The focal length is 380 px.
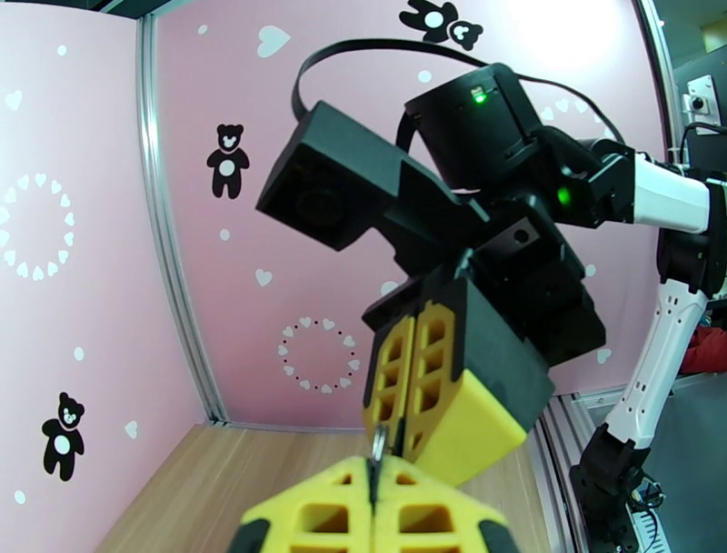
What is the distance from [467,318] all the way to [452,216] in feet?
0.167

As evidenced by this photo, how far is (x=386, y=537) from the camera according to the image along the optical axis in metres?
0.057

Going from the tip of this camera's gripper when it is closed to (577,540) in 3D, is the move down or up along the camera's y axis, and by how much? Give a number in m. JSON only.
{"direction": "down", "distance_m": 0.294}

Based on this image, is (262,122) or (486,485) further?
(262,122)

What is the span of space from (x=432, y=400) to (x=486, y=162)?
0.398 ft

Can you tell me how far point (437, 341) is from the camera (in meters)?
0.137

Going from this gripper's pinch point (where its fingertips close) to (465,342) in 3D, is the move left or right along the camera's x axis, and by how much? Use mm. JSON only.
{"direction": "right", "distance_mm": 26}

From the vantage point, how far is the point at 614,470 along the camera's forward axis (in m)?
0.333

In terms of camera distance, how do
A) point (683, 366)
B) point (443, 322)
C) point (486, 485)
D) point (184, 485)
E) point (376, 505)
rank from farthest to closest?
point (683, 366)
point (184, 485)
point (486, 485)
point (443, 322)
point (376, 505)

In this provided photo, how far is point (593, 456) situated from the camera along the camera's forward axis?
370 millimetres

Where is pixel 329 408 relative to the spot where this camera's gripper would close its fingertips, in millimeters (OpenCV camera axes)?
(-94, 213, 689)

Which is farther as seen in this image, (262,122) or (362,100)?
(262,122)

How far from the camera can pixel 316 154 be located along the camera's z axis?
0.112m

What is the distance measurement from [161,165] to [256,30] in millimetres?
347

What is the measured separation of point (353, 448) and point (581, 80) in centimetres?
77.9

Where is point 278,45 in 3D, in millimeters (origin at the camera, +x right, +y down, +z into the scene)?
(-178, -452, 592)

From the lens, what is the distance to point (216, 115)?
0.649m

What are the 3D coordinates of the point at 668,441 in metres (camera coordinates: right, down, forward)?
(0.520, 0.273, 0.457)

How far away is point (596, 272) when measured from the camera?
619 millimetres

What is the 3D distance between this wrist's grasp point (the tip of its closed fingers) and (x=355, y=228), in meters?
0.083

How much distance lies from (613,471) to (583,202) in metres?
0.339

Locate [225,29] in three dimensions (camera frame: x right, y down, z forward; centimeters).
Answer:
(-30.1, -52.5, 59.5)

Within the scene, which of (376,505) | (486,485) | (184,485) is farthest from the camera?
(184,485)

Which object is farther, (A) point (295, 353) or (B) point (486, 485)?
(A) point (295, 353)

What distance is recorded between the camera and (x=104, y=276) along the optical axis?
1.857ft

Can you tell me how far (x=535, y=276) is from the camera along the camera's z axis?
13.8 cm

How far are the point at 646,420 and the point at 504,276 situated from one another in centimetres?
35.6
